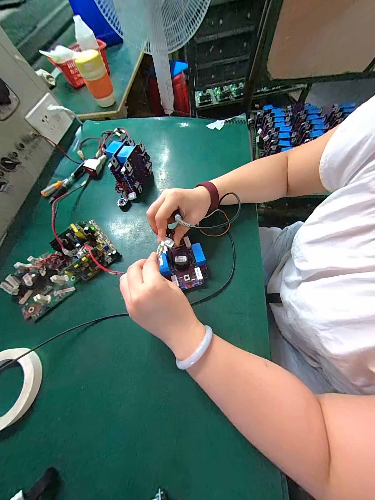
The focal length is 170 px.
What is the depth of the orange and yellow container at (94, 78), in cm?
58.8
